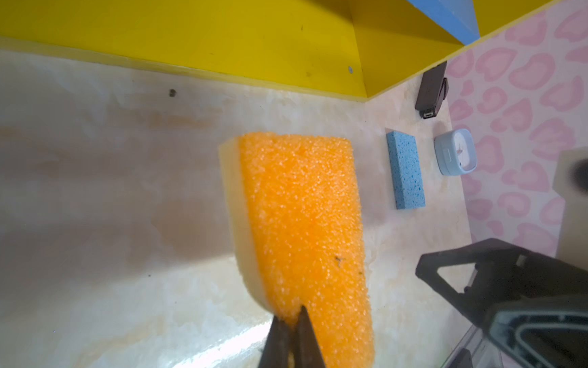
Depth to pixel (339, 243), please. The depth is 105 mm.
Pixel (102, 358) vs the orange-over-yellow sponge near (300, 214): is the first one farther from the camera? yes
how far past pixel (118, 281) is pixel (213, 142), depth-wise 54 mm.
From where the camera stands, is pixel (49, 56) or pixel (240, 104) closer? Pixel (49, 56) is nearer.
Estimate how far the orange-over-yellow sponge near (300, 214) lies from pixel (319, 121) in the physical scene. Estimated: 215 mm.
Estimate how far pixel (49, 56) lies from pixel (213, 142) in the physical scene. Roughly 109 mm.
